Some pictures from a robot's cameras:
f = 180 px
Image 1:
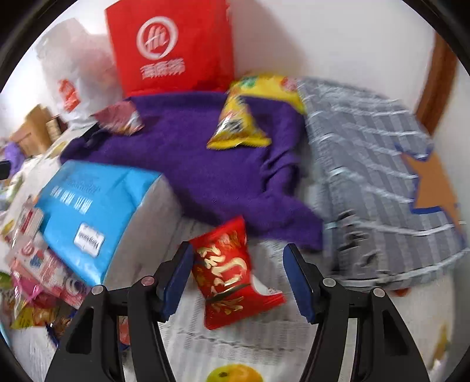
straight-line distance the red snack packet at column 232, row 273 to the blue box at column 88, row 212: 3.8 inches
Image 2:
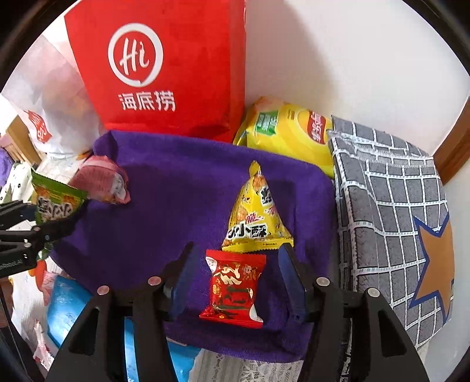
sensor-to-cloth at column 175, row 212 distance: 7.7 inches
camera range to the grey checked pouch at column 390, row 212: 7.0 inches
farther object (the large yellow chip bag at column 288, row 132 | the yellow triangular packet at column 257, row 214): the large yellow chip bag
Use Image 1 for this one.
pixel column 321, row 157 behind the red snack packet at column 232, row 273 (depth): 2.0 inches
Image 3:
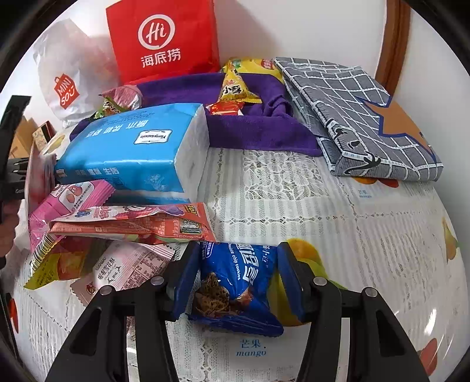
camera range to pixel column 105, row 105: 7.8 inches
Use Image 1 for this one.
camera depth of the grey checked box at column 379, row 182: 5.6 inches
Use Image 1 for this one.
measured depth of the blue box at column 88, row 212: 3.3 inches
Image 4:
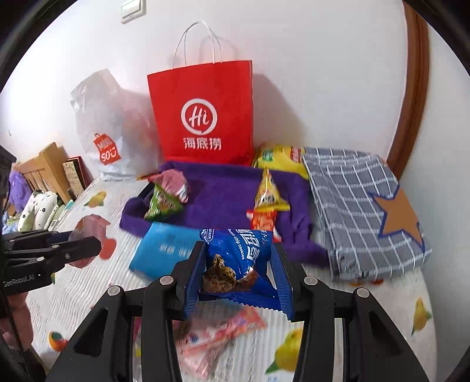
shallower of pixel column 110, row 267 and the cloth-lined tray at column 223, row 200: pixel column 110, row 267
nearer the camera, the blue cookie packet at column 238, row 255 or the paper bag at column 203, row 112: the blue cookie packet
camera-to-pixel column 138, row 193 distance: 16.0 inches
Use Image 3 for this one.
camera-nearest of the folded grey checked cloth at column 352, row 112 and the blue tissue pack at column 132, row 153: the blue tissue pack
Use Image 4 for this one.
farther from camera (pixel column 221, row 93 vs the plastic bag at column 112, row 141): the plastic bag at column 112, row 141
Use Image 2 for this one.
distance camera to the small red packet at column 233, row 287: 5.5 inches
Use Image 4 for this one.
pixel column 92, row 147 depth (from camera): 15.2 inches
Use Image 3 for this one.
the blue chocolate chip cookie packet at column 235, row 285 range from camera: 3.6 inches
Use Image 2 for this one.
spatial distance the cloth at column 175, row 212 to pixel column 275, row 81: 9.4 inches
